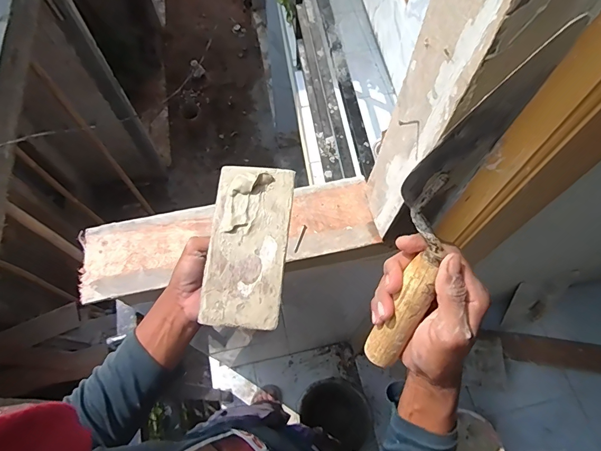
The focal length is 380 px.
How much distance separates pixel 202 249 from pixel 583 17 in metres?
0.372

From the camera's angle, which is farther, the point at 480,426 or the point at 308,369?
the point at 308,369

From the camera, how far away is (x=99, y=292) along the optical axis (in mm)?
578

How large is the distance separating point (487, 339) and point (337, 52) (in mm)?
1198

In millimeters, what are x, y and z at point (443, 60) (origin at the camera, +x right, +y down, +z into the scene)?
(131, -150, 344)

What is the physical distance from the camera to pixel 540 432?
135.3cm

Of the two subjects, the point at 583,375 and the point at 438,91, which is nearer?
the point at 438,91

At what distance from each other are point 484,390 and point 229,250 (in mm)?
1349

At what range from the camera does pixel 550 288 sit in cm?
134.1

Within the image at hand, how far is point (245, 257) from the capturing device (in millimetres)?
401

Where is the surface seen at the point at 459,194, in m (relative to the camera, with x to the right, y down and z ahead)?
(0.202, -0.039, 0.480)

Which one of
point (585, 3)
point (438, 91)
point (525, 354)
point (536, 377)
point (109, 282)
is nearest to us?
point (585, 3)

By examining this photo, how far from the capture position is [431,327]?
0.311 metres

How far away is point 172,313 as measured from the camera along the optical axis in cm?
43.2

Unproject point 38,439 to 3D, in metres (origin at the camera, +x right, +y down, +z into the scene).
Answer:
(-0.105, 0.086, 0.151)

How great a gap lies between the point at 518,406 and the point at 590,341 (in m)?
0.462

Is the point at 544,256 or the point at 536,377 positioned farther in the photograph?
the point at 536,377

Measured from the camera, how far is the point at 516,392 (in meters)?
1.373

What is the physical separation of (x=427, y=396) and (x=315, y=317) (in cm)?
118.0

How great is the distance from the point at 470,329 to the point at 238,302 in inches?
8.53

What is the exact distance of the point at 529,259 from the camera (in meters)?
1.112

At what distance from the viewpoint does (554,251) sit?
3.564 feet

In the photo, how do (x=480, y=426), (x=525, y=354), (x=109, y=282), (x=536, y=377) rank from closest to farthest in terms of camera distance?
(x=109, y=282), (x=480, y=426), (x=536, y=377), (x=525, y=354)
